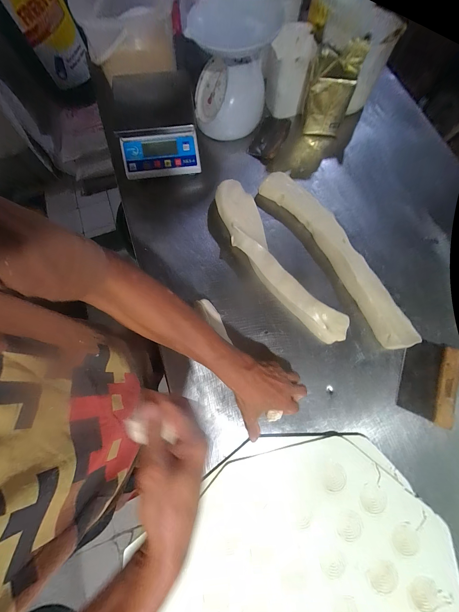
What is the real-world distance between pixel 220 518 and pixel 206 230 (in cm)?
54.8

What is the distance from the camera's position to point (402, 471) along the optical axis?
38.6cm

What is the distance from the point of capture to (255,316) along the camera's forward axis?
473 millimetres

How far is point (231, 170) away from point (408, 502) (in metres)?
0.770

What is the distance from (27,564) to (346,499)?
1.379 ft

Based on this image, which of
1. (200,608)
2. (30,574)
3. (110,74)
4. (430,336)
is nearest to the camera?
(30,574)

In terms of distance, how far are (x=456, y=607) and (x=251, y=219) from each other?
71.4 centimetres

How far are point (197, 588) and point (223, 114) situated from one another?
0.935 meters

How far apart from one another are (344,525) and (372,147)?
2.710 feet

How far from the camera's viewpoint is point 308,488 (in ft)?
1.241

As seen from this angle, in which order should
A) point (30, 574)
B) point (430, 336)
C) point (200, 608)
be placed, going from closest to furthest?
point (30, 574) < point (200, 608) < point (430, 336)

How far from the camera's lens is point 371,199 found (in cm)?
54.3

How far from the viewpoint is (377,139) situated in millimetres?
594

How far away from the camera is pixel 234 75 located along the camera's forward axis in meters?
0.495

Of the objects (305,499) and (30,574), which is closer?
(30,574)

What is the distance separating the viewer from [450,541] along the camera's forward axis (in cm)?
35.3

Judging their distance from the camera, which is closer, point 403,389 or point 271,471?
point 271,471

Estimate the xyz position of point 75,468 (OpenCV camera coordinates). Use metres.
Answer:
(-0.145, 0.153, 0.211)

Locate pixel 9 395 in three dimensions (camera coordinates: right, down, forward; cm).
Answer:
(-17.1, 6.9, 17.3)

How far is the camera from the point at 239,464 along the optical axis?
38.8cm

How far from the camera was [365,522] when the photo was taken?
0.363 m

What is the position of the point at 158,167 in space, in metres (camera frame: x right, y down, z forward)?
(-0.160, -0.313, 0.506)

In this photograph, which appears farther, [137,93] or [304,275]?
[137,93]
